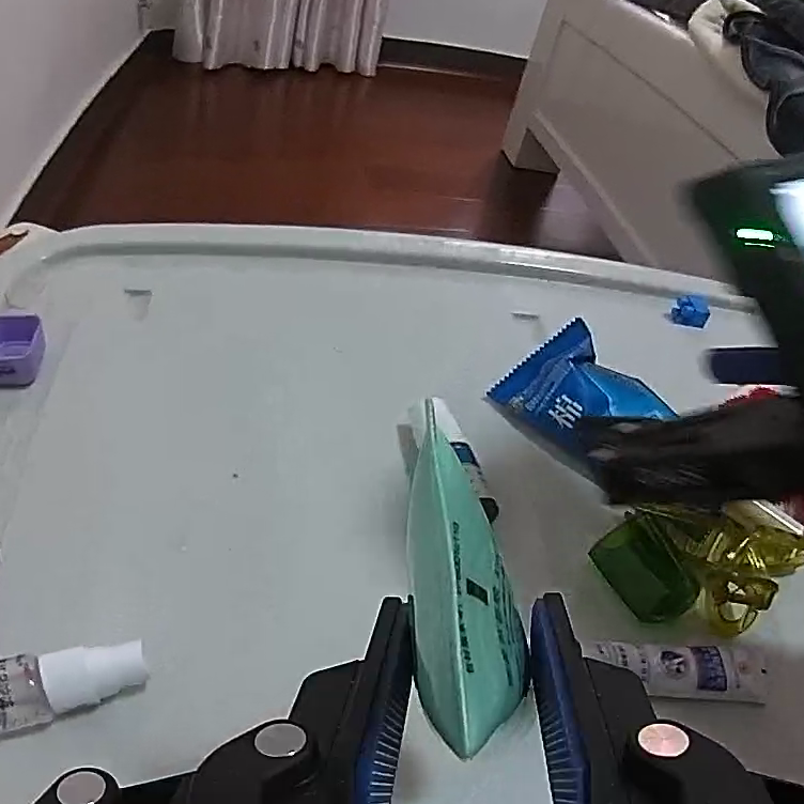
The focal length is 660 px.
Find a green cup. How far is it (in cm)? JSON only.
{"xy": [643, 563], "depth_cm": 26.8}
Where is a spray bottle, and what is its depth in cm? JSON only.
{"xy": [33, 686], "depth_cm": 17.9}
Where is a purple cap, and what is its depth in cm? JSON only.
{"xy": [9, 350], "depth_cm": 25.4}
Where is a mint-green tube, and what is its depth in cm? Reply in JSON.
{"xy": [461, 580], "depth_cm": 10.8}
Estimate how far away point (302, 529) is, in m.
0.261
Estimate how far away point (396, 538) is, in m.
0.270
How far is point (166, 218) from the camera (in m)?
1.021
